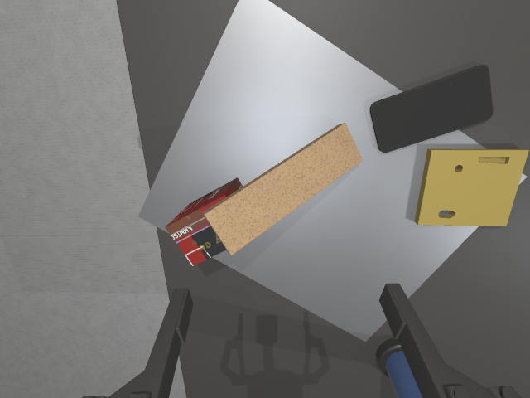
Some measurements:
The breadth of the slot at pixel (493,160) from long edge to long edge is 1.0 cm.
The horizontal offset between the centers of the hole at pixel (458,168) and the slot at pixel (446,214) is 7.2 cm.
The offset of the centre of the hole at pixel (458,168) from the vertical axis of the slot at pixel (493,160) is 4.7 cm.
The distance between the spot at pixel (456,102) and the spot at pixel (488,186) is 13.6 cm.
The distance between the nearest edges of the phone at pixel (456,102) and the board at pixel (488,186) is 1.5 cm.
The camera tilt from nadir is 19°.
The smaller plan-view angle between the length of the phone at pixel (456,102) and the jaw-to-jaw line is 19°.
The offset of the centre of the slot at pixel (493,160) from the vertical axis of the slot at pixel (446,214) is 9.8 cm.
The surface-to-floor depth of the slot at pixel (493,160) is 0.6 cm.
